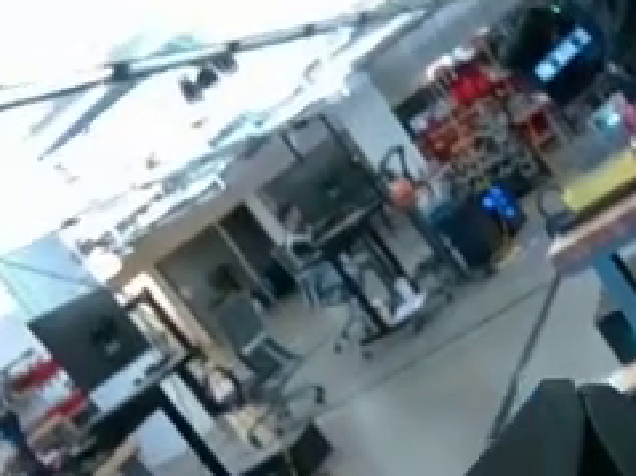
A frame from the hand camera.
Figure out whether the point at column 310, row 222 or the point at column 456, row 376 is nearer the camera.
The point at column 456, row 376
Find the distance between the point at column 190, row 192 and the camera.
Around 19.9ft
In this picture, how far from the camera is the point at column 395, row 312?
Around 20.4ft
In the actual world, the point at column 456, row 376 is how far from the point at column 81, row 187?
Around 9.0ft
Please compute the straight-line distance between the point at column 395, row 312 and the point at column 179, row 200.
Around 5.4ft
Please determine how far apart the point at column 190, row 192 and the point at column 310, row 222 are.
Around 2.6ft
What depth does the camera see the point at column 81, row 187 at?
Around 19.4ft
